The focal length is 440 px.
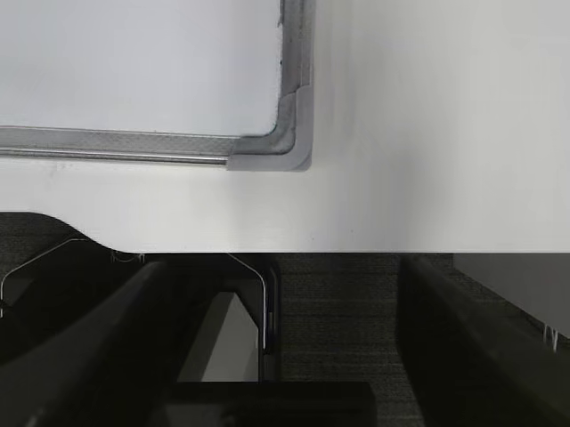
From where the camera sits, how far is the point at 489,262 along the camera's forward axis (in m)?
0.945

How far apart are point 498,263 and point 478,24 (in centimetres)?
76.9

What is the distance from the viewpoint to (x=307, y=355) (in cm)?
112.0

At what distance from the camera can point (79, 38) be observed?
0.252 meters

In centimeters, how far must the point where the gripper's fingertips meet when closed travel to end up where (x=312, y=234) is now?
14.0

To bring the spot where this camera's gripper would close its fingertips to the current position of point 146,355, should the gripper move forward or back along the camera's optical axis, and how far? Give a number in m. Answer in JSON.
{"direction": "back", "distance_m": 0.022}

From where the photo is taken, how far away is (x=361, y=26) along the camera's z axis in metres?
0.251

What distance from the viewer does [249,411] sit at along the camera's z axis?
0.245 m

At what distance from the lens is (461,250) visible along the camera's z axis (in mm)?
259

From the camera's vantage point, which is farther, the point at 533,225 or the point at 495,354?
the point at 533,225

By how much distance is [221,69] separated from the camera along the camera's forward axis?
25.0cm

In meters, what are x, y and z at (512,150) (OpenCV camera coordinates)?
(0.130, -0.027, 0.254)

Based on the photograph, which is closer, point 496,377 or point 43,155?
point 496,377

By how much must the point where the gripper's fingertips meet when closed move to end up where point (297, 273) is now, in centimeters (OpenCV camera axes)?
(2.9, 16.8, 98.9)

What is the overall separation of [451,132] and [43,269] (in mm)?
1022

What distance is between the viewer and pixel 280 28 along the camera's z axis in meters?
0.247

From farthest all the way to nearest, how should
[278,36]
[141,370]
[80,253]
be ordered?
[80,253] > [278,36] > [141,370]

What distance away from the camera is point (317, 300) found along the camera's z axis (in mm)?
1111

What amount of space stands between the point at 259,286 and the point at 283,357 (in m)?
0.233

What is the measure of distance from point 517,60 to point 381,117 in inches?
3.25

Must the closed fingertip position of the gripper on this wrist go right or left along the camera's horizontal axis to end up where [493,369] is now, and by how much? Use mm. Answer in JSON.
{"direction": "right", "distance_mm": 35}

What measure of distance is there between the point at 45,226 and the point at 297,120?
3.368ft

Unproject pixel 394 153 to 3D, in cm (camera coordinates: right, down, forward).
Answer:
(6.3, -2.6, 25.5)

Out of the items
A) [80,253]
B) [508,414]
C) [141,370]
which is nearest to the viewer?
[508,414]

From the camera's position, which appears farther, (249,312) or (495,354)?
(249,312)

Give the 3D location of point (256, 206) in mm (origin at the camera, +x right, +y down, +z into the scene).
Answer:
(-18, 6, 259)

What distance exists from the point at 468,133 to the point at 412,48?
59mm
